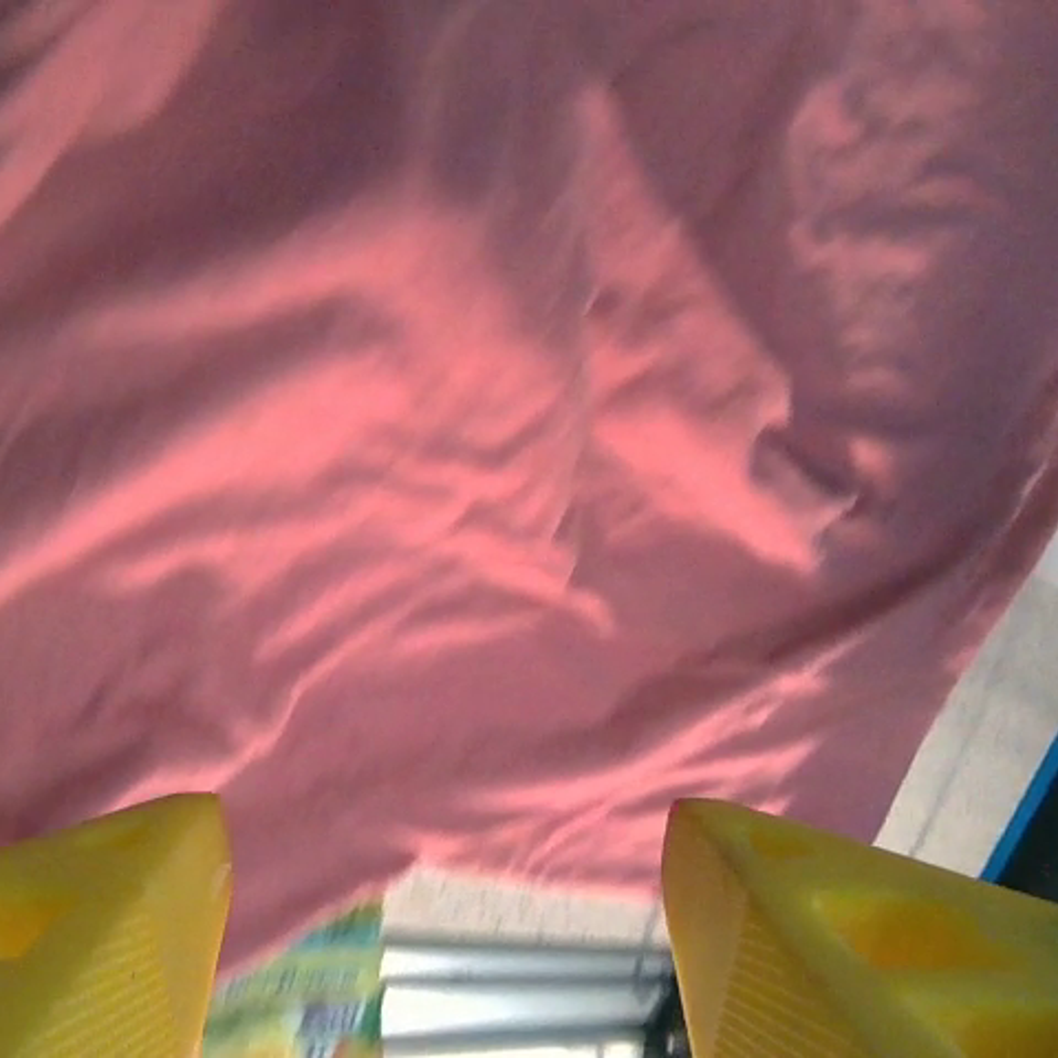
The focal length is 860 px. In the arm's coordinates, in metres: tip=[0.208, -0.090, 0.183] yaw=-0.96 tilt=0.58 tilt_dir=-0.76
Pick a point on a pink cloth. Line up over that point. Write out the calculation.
Pink cloth: pixel (444, 430)
Going straight down, the gripper lands at: (99, 464)
Error right in the image ≈ 0.109 m
Error up in the image ≈ -0.005 m, after correcting for the viewing angle (in raw pixels, the point is above the landing spot)
Image right, in the arm's axes = (cos(yaw), sin(yaw)) = (cos(-0.96), sin(-0.96)) = (0.574, -0.819)
Image up, in the arm's axes = (-sin(yaw), cos(yaw)) = (0.819, 0.574)
Move = error right · image right + error up · image up = 0.109 · (0.574, -0.819) + (-0.005) · (0.819, 0.574) = (0.058, -0.092) m
Target = tip + move = (0.208, -0.090) + (0.058, -0.092) = (0.266, -0.182) m
Distance to move = √(0.058² + (-0.092)²) = 0.109 m
Lined up before the move (within 0.02 m)? 0.109 ≥ 0.02, so no
